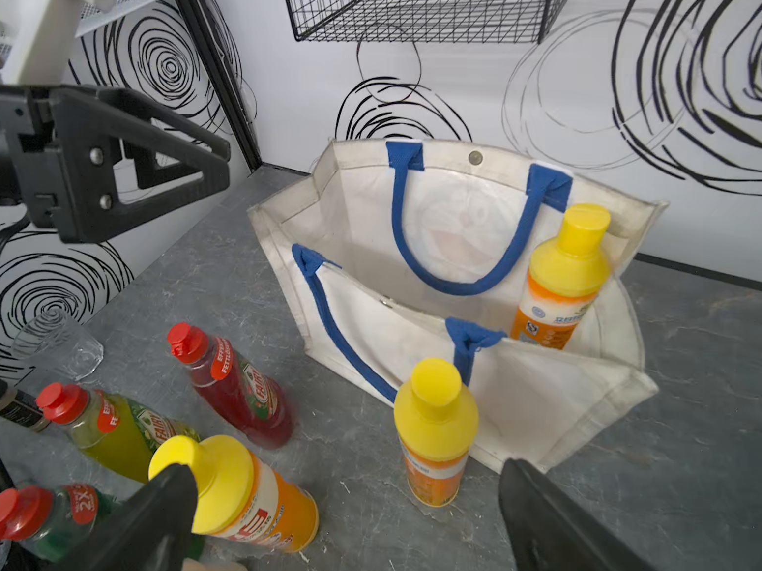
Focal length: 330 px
After turning the picture upside down, would the red squat bottle at column 246, row 397 end up nearer the top edge than the yellow squat bottle at column 571, row 269?
(1) no
(2) yes
2
Which way would a fan aimed from the red squat bottle at column 246, row 397 at the yellow squat bottle at column 571, row 269 push the air, right or left as seen by the camera?
(1) left
(2) right
2
Which side edge of the image is the yellow squat bottle at column 571, row 269 close to, right or left?
(1) right
(2) left
1
